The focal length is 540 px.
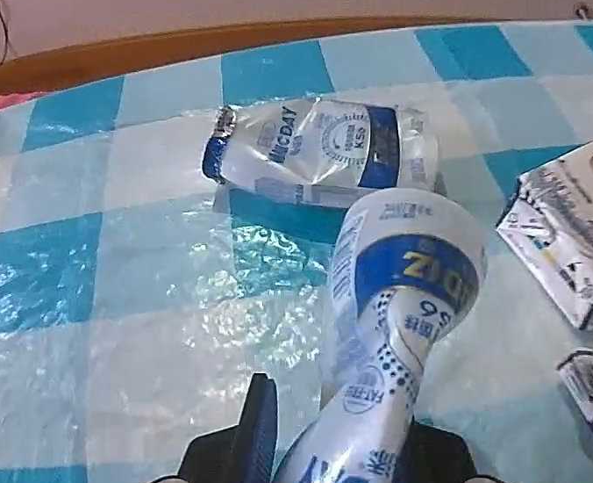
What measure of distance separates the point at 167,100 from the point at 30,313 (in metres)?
0.134

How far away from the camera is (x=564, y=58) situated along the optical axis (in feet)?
0.920

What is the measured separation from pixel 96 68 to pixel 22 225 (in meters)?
1.382

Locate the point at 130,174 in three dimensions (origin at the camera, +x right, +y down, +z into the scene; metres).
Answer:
(-0.077, -0.031, 0.239)

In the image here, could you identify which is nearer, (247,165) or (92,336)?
(92,336)

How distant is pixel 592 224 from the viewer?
163mm

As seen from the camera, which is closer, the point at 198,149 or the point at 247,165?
the point at 247,165

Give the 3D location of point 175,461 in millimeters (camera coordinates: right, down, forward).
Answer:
(-39, 69, 157)

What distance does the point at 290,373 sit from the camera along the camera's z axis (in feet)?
0.571

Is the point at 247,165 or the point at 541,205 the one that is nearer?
the point at 541,205

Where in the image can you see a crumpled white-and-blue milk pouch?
[397,295]

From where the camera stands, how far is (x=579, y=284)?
0.163m

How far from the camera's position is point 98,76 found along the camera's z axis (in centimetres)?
145.1

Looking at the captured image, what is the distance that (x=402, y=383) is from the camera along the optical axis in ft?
0.302

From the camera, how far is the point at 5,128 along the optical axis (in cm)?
27.3

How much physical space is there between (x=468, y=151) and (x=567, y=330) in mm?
96

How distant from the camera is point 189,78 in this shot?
0.929 feet

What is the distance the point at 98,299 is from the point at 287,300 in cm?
7.3
